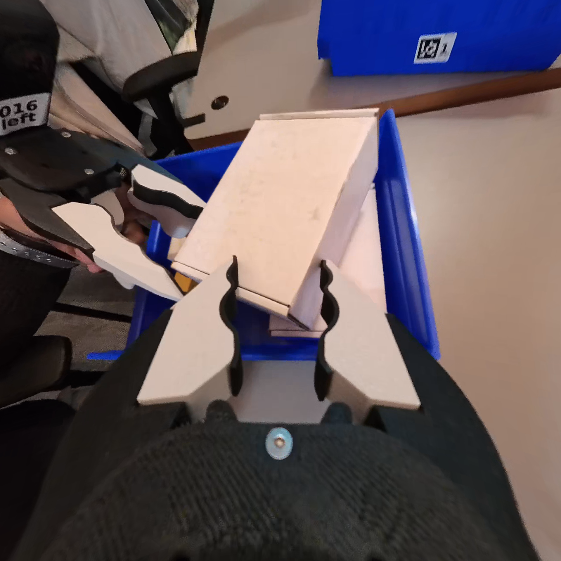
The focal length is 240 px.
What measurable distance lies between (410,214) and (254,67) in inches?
17.70

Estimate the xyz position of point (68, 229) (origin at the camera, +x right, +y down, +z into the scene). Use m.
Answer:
(-0.138, -0.033, 0.153)

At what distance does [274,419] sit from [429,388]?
223mm

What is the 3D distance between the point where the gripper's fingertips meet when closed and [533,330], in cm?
25.0

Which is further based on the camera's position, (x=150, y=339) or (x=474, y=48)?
(x=474, y=48)

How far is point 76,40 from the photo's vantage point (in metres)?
0.531

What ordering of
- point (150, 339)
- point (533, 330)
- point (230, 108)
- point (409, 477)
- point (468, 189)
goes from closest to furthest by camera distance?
point (409, 477) < point (150, 339) < point (533, 330) < point (468, 189) < point (230, 108)

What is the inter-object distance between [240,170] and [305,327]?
0.429 feet

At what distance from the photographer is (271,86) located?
0.400 meters

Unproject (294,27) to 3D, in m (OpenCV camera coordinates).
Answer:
(0.027, -0.468, 0.435)

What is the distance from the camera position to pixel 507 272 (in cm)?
23.7

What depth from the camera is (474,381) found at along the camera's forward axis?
8.52 inches

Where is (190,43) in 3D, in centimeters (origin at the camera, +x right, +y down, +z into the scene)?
(-22.6, -59.7, 59.4)

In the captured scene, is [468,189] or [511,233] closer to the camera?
[511,233]

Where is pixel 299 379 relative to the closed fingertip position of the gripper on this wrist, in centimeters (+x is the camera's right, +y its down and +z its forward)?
(2.0, 12.1, 10.3)

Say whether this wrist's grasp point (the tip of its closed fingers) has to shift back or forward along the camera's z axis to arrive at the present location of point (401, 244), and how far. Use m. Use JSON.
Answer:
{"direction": "forward", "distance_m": 0.031}

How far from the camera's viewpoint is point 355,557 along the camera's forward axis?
3.7 cm

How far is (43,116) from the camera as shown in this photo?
0.167 metres

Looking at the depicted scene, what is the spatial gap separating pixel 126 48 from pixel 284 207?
741 mm

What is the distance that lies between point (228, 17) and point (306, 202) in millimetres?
627

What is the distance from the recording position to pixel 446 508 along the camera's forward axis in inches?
1.63

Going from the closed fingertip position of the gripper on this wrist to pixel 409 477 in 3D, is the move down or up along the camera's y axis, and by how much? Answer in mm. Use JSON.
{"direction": "down", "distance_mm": 52}

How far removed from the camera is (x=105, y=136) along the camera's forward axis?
2.144 feet

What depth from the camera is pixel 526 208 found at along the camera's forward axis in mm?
250

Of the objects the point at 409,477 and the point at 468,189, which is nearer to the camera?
the point at 409,477

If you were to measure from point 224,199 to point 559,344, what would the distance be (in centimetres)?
31.5

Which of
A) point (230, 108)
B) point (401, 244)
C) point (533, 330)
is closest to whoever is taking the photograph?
point (401, 244)
